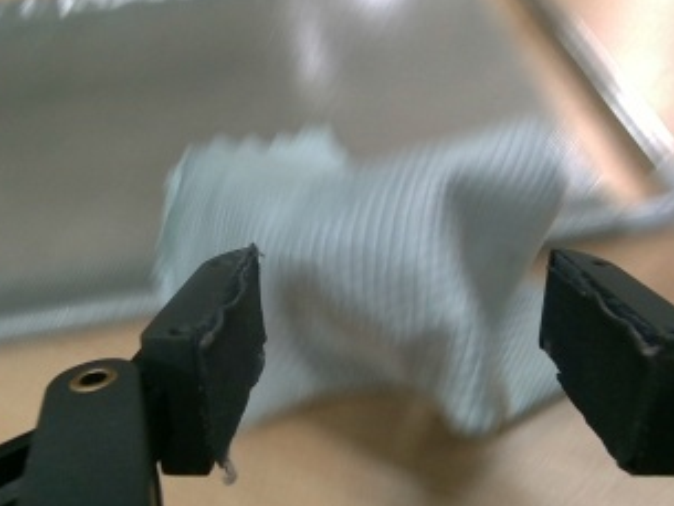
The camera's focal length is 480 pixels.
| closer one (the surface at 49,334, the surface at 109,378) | the surface at 109,378 |
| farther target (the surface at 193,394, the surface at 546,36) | the surface at 546,36 |
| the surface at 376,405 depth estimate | 14.4 cm |
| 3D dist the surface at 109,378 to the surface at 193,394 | 1.1 cm |
